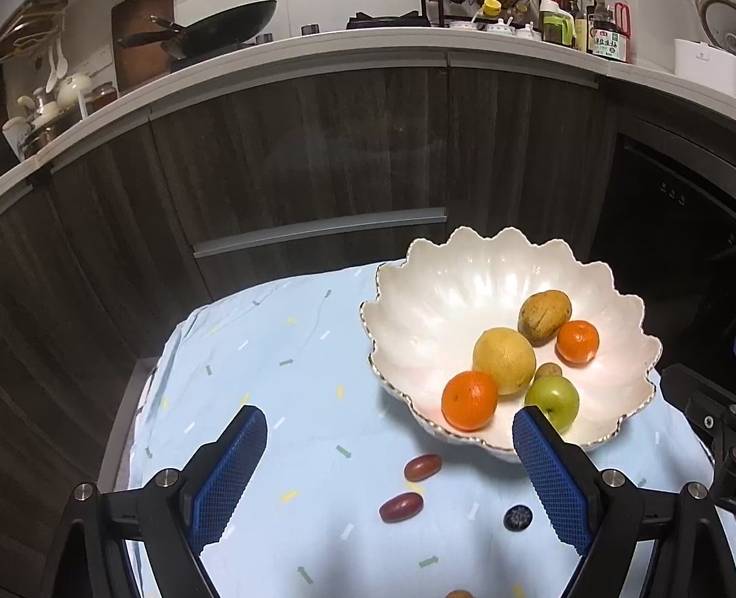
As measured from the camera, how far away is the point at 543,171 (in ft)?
2.127

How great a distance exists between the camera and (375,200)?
683 millimetres

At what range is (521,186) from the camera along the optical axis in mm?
674

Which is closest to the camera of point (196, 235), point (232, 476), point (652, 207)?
point (232, 476)

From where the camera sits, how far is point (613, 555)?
3.7cm

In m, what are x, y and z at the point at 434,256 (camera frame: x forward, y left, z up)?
(0.376, -0.075, 0.049)

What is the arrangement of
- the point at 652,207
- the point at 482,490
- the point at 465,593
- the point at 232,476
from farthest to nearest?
the point at 652,207, the point at 482,490, the point at 465,593, the point at 232,476

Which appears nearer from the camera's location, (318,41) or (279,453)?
(279,453)

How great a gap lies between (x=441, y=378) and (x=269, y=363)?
17.8 centimetres

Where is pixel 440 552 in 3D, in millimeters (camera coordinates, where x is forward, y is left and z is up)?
(186, -49, -182)

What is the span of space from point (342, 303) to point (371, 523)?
0.255 m

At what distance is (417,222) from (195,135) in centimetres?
50.9

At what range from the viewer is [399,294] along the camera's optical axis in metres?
0.344

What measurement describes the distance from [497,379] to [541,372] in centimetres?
5.3

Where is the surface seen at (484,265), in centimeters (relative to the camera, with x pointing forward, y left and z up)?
(38.3, -13.8, 4.1)

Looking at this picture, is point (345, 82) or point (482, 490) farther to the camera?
point (345, 82)

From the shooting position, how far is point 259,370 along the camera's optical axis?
335mm

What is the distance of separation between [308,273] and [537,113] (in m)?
0.629

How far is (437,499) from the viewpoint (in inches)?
8.68

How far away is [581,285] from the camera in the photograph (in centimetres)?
32.8

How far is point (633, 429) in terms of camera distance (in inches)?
8.78

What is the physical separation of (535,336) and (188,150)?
0.681 metres

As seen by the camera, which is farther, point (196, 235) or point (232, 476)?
point (196, 235)
